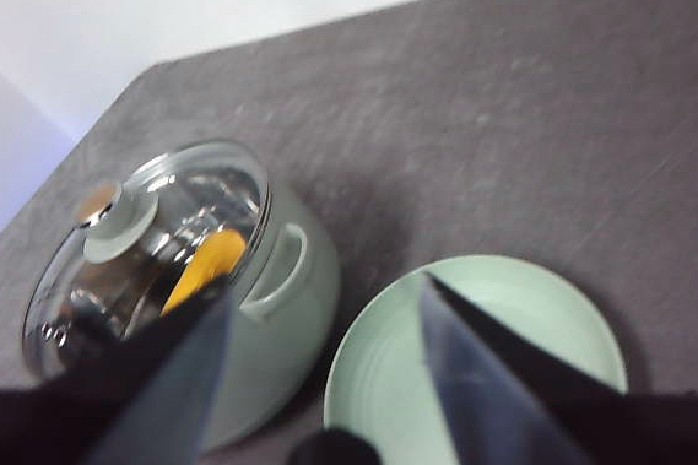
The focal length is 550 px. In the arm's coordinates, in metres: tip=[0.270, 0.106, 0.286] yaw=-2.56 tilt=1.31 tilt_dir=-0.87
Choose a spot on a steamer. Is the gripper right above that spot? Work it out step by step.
Steamer: at (280, 306)
Spot straight below the gripper: below the image
Error right in the image: about -0.108 m
Error up in the image: about 0.156 m
Image right, in the arm's axes = (cos(yaw), sin(yaw)) = (cos(-2.56), sin(-2.56)) = (-0.836, -0.549)
Image up, in the arm's axes = (-sin(yaw), cos(yaw)) = (0.549, -0.836)
Move = error right * image right + error up * image up = -0.108 * (-0.836, -0.549) + 0.156 * (0.549, -0.836) = (0.176, -0.071) m
Goal = tip + move = (0.270, 0.106) + (0.176, -0.071) = (0.446, 0.035) m
Distance to move = sqrt(0.176^2 + (-0.071)^2) = 0.190 m
Lined up (within 0.02 m)? 0.190 >= 0.02, so no
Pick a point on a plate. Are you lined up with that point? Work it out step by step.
Plate: at (537, 311)
Spot straight below the gripper: below the image
Error right in the image: about 0.049 m
Error up in the image: about 0.160 m
Image right, in the arm's axes = (cos(yaw), sin(yaw)) = (cos(-2.56), sin(-2.56)) = (-0.836, -0.549)
Image up, in the arm's axes = (-sin(yaw), cos(yaw)) = (0.549, -0.836)
Move = error right * image right + error up * image up = 0.049 * (-0.836, -0.549) + 0.160 * (0.549, -0.836) = (0.047, -0.161) m
Goal = tip + move = (0.270, 0.106) + (0.047, -0.161) = (0.317, -0.055) m
Distance to move = sqrt(0.047^2 + (-0.161)^2) = 0.168 m
Lined up (within 0.02 m)? 0.168 >= 0.02, so no
